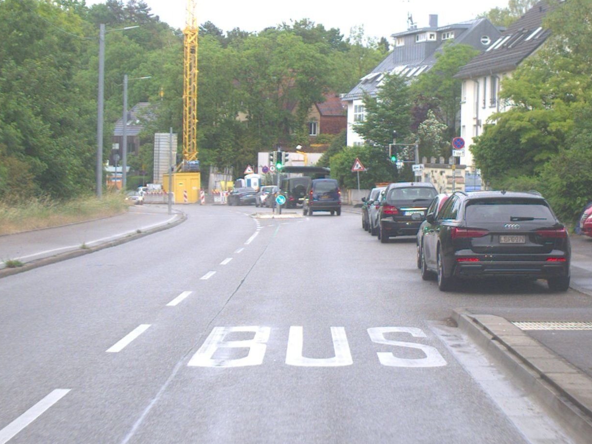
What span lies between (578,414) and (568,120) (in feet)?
153

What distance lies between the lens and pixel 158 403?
1167 cm

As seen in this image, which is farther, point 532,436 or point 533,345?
point 533,345

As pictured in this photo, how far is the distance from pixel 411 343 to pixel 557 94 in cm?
4258

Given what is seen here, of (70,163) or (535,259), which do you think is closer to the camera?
(535,259)

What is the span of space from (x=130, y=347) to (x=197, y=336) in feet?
4.60

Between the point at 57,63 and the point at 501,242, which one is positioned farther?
the point at 57,63

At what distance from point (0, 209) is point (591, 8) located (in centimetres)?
2250

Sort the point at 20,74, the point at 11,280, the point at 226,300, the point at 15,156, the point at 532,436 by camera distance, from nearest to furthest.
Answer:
the point at 532,436 < the point at 226,300 < the point at 11,280 < the point at 15,156 < the point at 20,74

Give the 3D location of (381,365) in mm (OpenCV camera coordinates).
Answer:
(748, 1237, 14551)

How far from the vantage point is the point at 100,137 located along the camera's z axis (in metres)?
78.1

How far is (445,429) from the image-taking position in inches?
417

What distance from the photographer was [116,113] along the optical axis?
78.8 metres

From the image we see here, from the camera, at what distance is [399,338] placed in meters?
17.1

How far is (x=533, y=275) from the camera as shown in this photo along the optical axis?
76.2ft

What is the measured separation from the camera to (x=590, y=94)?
5793 centimetres

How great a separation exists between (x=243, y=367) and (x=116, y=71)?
215ft

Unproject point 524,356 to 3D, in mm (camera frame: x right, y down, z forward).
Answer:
(1867, 1089, 13746)

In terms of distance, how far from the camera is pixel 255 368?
14143mm

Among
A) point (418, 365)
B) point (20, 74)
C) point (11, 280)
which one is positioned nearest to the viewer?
point (418, 365)

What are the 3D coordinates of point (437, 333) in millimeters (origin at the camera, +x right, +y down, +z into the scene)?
(1520, 1190, 18010)

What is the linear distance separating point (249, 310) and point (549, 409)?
978 centimetres

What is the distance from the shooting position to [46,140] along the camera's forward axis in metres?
61.0
